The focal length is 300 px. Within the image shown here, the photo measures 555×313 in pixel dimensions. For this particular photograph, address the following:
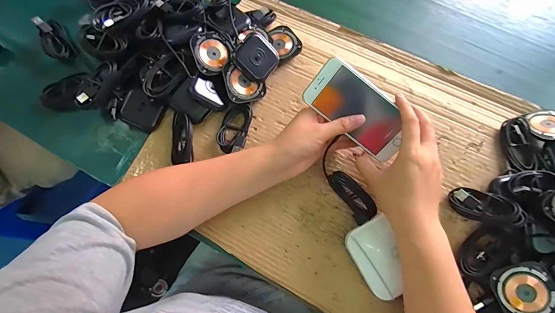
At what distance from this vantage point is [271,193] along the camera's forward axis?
408 mm

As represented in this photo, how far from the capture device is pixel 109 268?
0.989ft

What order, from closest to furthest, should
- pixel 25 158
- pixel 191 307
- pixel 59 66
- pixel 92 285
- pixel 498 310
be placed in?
pixel 92 285, pixel 191 307, pixel 498 310, pixel 59 66, pixel 25 158

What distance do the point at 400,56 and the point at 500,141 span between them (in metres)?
0.187

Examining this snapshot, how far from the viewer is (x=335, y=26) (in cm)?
48.2

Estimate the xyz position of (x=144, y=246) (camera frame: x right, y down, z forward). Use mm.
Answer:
(-163, 110, 361)

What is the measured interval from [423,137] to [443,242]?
117 mm

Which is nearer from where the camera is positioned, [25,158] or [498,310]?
[498,310]

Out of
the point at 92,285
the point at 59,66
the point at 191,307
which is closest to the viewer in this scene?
the point at 92,285

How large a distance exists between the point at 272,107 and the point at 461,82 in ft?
0.955

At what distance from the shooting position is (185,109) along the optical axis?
42.0 cm

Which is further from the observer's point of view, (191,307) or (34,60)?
(34,60)

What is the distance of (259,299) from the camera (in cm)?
46.5

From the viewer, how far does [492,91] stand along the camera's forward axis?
442 millimetres

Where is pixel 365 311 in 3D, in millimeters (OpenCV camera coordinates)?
(109, 192, 365)

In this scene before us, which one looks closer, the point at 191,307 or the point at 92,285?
the point at 92,285

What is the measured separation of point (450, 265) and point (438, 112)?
22.2cm

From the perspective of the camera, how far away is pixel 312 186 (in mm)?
407

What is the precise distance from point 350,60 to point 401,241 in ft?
0.898

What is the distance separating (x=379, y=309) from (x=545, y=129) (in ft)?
1.103

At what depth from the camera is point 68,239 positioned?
0.288 m

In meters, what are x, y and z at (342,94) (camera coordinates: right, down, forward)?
(0.080, -0.076, 0.363)

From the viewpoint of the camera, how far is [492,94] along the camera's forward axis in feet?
1.450
